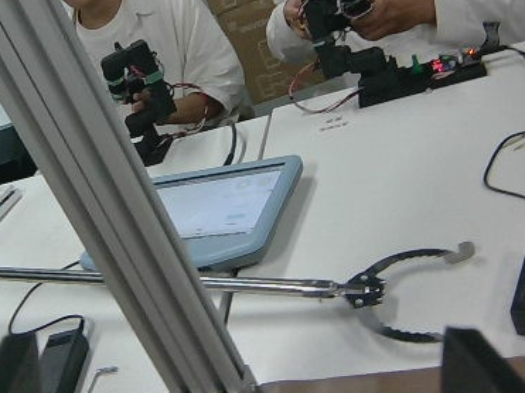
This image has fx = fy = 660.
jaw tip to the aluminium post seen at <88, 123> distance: 280 mm
